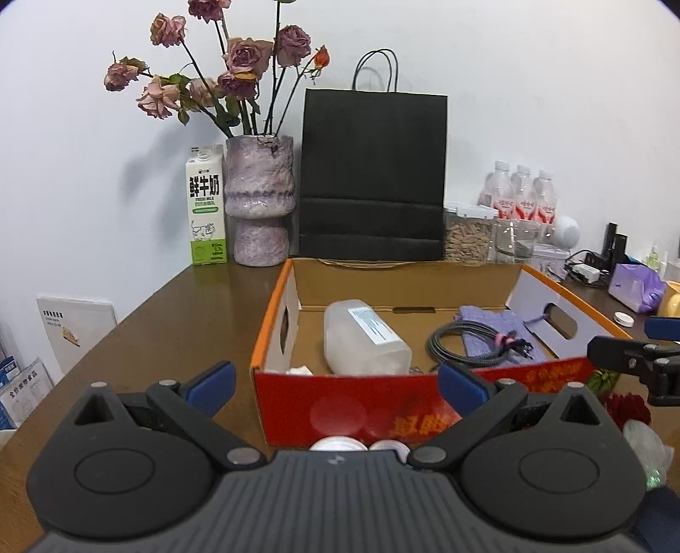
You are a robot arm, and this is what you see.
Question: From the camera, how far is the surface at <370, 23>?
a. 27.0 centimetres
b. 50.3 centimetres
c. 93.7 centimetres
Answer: b

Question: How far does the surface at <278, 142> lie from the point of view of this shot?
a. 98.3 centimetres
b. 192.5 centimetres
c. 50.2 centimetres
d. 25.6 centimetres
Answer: c

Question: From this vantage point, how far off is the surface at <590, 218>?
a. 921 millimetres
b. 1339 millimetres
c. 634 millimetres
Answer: c

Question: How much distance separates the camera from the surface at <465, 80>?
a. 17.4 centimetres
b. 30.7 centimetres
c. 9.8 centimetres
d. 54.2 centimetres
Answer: d

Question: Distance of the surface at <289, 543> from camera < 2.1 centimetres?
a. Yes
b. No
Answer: b

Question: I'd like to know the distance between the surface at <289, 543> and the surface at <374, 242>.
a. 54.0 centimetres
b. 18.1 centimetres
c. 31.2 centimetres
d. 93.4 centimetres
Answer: a

